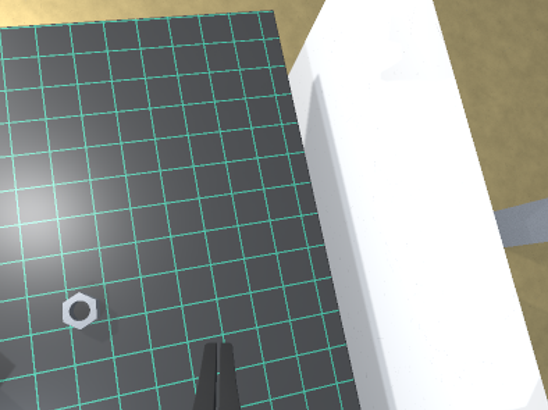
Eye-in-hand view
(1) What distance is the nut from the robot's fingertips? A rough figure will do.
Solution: about 32 cm
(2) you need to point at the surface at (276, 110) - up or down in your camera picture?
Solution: up
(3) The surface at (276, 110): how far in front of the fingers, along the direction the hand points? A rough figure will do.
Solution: about 39 cm
